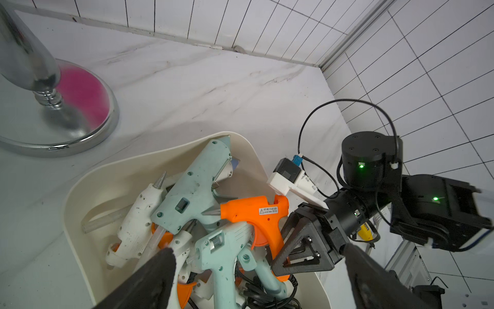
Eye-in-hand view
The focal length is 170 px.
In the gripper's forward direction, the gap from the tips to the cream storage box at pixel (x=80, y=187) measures 3.8 in.
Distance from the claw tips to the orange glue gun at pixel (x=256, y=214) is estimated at 5.3 in.
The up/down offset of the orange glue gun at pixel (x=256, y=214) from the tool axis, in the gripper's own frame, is 3.1 in down.
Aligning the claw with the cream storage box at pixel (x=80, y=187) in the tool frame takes 7.7 in left and 1.2 in down.
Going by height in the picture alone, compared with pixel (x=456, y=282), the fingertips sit higher.
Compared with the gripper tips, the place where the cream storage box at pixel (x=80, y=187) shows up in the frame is higher.
